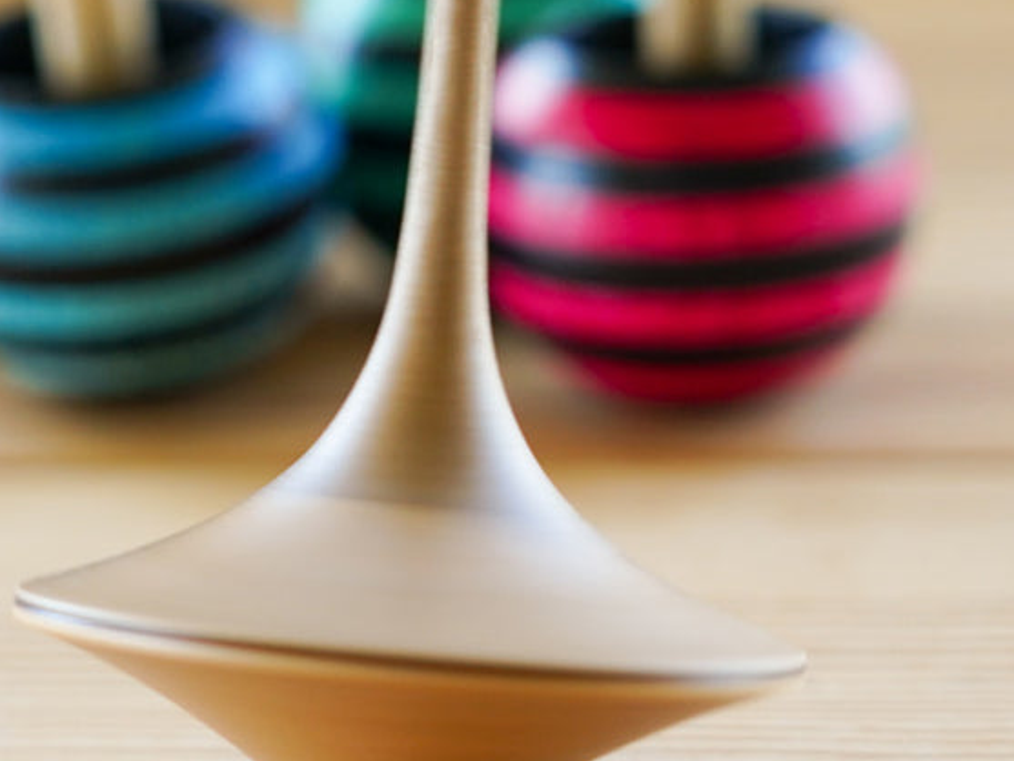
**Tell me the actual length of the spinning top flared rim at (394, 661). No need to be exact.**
0.04 meters.

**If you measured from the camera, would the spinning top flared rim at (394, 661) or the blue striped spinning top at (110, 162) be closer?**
The spinning top flared rim.

